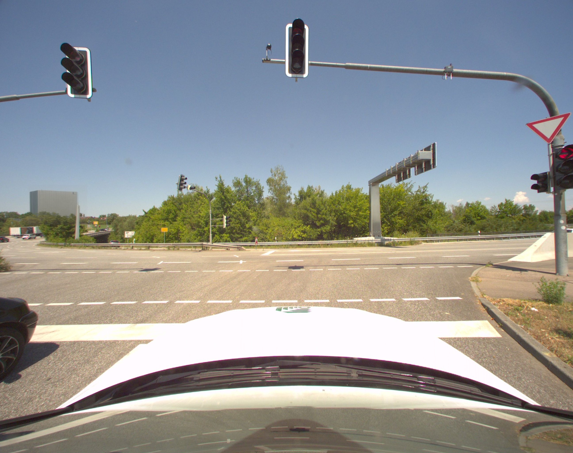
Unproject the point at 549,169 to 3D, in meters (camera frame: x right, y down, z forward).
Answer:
(7.41, -1.59, 6.14)

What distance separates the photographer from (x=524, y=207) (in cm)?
6917

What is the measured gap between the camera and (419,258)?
10.9 m

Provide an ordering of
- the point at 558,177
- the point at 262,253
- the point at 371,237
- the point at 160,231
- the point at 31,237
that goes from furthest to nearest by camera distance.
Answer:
the point at 31,237
the point at 160,231
the point at 371,237
the point at 262,253
the point at 558,177

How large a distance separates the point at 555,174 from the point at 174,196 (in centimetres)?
4676

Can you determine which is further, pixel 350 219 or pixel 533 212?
pixel 533 212

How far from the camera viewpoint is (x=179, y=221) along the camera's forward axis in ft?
129

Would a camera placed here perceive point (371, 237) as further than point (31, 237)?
No

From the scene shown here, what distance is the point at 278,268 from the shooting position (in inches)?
344

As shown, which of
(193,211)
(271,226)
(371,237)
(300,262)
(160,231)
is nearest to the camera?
(300,262)

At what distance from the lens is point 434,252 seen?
13.9 m

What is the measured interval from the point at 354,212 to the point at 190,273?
69.7 ft

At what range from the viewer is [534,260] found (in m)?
8.26

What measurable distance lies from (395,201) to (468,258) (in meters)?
22.1

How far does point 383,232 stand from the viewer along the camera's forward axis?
30.8m

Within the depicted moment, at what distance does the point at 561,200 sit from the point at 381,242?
775 inches

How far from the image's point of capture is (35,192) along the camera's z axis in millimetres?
31992

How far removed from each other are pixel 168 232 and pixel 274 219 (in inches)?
703

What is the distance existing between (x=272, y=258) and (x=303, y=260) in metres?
2.12

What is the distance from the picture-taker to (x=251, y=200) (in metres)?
33.6

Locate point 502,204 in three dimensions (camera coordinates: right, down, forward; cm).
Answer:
(7882, -746, 7974)

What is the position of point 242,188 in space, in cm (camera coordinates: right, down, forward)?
(-790, -599, 3514)

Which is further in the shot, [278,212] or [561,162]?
[278,212]
